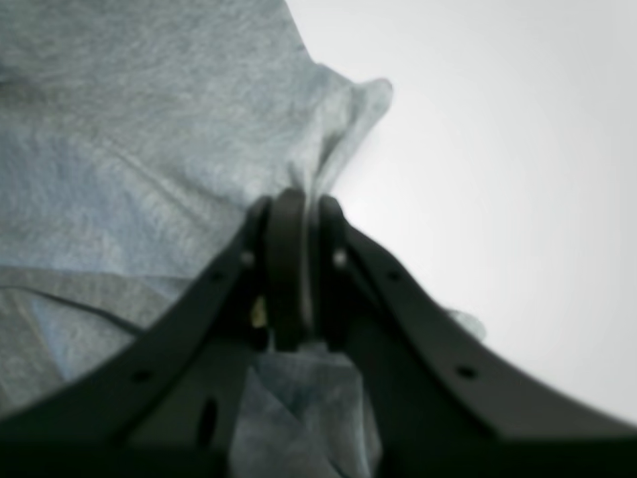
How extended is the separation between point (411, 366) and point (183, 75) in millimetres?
167

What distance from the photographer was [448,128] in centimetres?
20.0

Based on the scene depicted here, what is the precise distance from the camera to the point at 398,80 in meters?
0.20

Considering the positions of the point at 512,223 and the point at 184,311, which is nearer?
the point at 184,311

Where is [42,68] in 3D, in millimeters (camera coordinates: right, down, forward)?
(-127, -78, 165)

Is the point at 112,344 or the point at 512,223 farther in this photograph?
the point at 512,223

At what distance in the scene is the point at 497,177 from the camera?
0.20 m

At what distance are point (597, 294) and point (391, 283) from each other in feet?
0.59

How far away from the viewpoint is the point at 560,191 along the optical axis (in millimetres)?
201

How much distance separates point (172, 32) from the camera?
0.566 ft

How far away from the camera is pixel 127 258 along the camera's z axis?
0.16 metres

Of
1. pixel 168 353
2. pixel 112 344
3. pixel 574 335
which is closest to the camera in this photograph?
pixel 168 353

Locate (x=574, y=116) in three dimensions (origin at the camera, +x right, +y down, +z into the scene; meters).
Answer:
(0.139, -0.067, 0.203)

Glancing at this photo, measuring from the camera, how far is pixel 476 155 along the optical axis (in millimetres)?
200

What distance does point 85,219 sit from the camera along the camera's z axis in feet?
0.53

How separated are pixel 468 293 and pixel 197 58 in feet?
0.59

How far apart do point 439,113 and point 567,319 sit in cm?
13.0

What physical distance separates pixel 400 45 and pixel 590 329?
0.18 meters

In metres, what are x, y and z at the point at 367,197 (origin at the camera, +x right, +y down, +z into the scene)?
(0.026, -0.022, 0.198)

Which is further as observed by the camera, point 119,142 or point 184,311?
point 119,142

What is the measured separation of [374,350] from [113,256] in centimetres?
13.1

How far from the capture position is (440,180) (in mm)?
199

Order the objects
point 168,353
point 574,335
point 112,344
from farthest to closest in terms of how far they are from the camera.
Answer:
point 574,335
point 112,344
point 168,353
